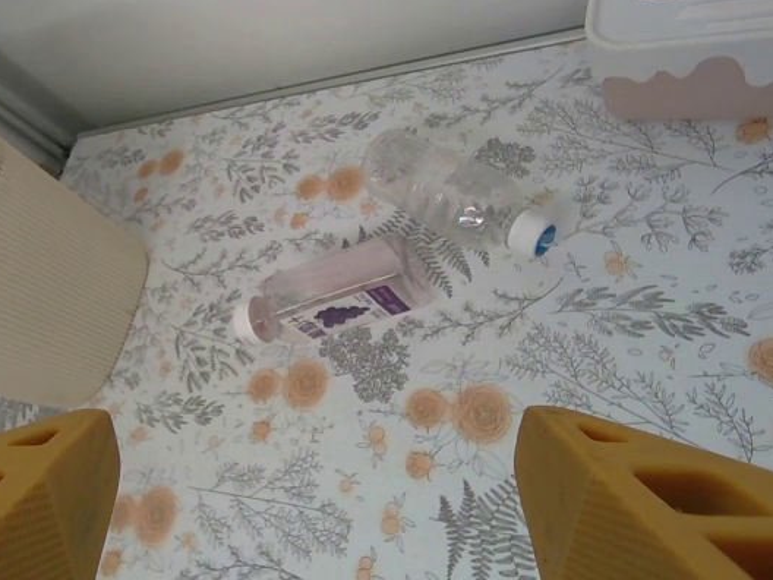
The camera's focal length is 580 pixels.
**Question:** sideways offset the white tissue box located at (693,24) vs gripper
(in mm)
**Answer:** 242 millimetres to the right

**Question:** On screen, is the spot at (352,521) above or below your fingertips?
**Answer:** below

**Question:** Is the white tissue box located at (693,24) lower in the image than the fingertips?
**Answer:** no

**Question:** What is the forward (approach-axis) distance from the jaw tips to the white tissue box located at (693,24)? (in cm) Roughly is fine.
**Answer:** 32 centimetres

